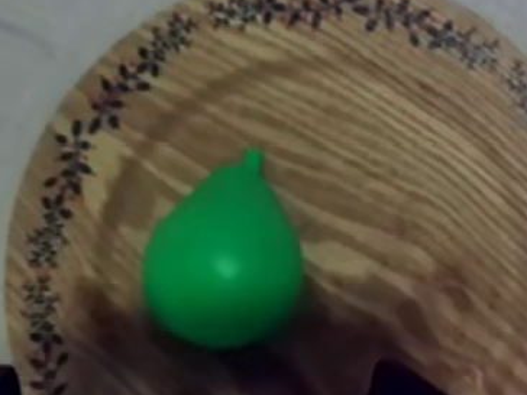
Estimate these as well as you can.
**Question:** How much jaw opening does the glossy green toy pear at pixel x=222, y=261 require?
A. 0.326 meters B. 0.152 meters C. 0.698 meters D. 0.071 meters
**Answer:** D

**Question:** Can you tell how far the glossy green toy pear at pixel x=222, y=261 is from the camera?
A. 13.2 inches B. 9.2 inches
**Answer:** B

